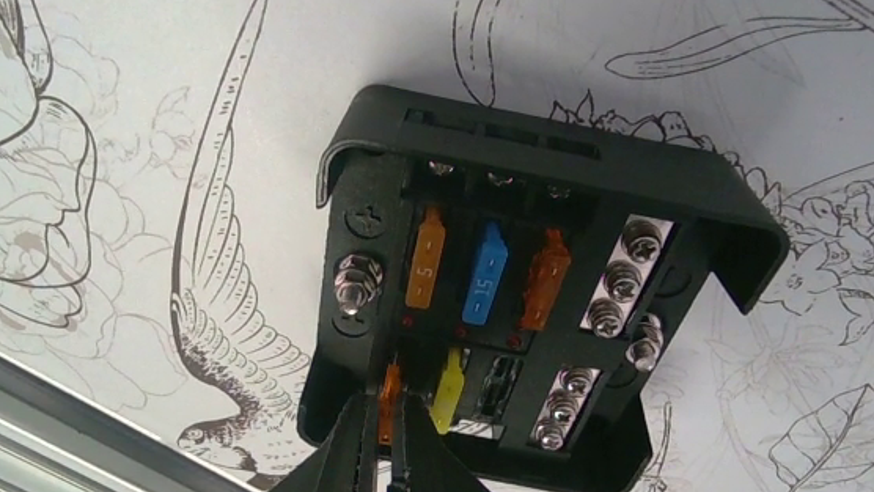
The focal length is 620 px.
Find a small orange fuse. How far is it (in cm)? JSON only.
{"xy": [549, 266], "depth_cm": 12.2}
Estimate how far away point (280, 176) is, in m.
0.151
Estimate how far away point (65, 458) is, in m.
0.234
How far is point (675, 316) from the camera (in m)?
0.142
